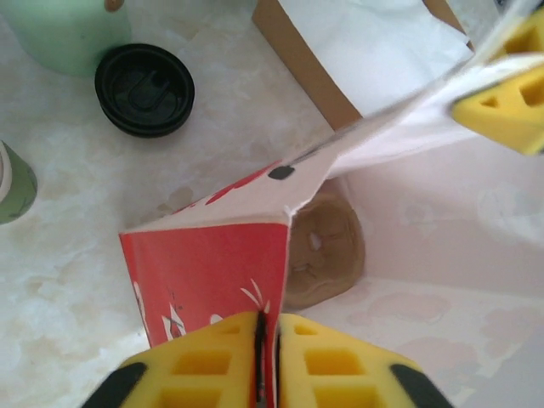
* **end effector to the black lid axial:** 28 cm
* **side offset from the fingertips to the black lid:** left by 12 cm
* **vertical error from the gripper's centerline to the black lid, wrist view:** up by 4 cm
